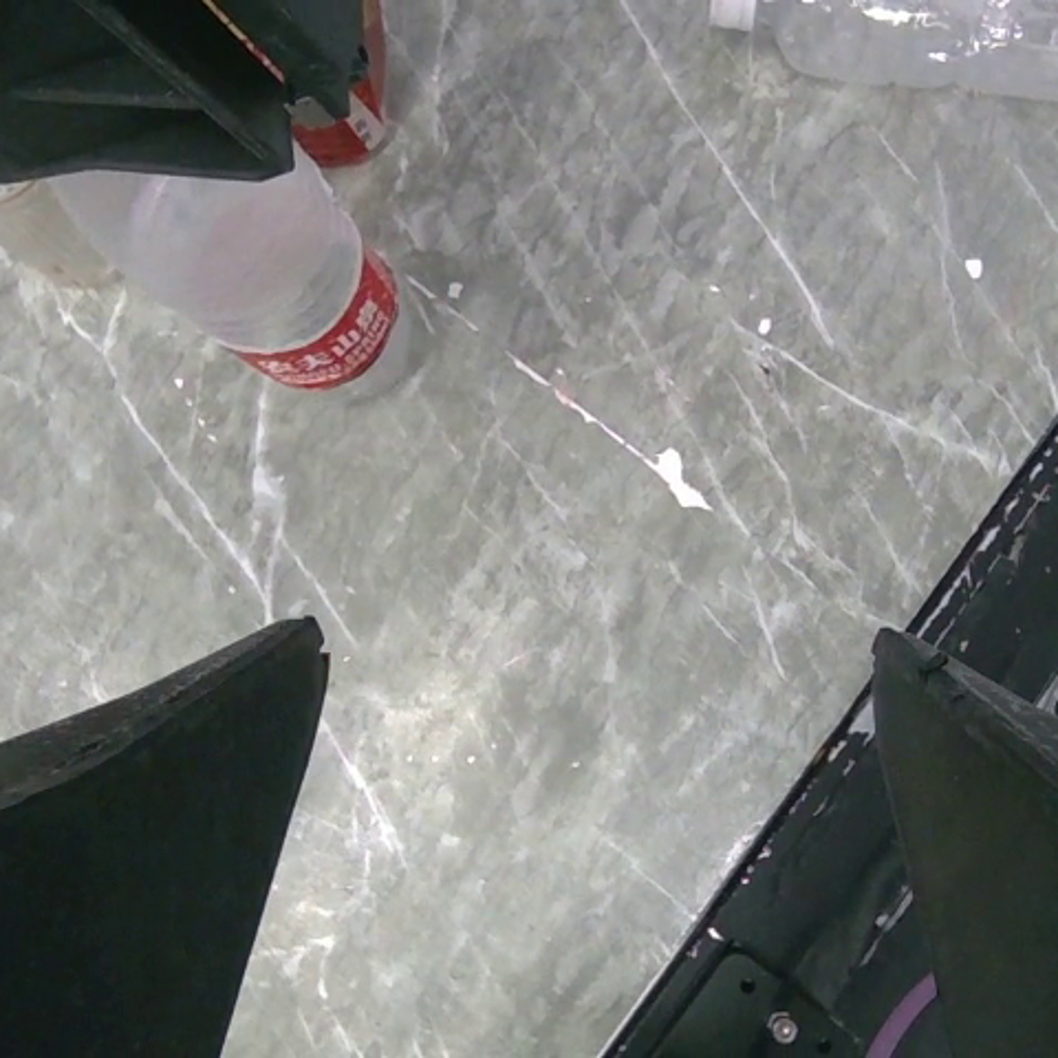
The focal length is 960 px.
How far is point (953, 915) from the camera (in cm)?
11.3
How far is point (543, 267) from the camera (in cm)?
43.7
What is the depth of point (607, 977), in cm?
39.8
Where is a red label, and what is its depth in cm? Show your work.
Pixel: (336, 358)
Opposite edges: (277, 380), (395, 288)
Apparent size = √((395 - 277)² + (380 - 288)²) = 150 px
True size ≈ 5.7 cm
Distance from the camera = focal length × true size / apparent size = 960 × 5.7 / 150 = 36.5 cm
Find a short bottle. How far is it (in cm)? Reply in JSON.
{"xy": [243, 252], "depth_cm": 27.0}
